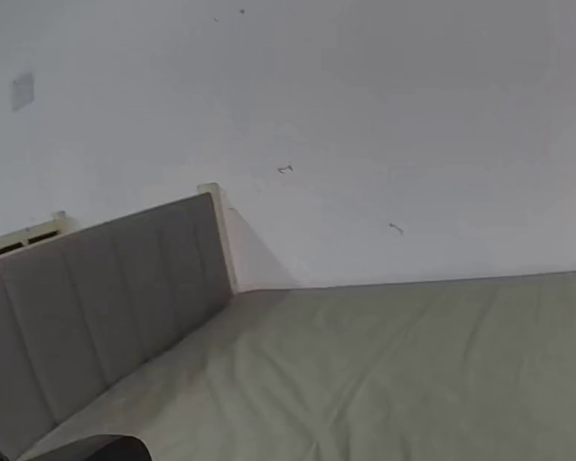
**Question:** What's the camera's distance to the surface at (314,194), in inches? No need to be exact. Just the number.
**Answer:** 52

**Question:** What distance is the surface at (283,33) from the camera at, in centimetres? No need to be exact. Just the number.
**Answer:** 125

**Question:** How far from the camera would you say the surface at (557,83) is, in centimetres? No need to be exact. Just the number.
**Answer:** 96

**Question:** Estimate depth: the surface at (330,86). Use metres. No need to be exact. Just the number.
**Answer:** 1.23

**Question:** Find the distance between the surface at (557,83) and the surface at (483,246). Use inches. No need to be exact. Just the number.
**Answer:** 21

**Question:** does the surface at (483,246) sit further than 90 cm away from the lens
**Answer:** yes

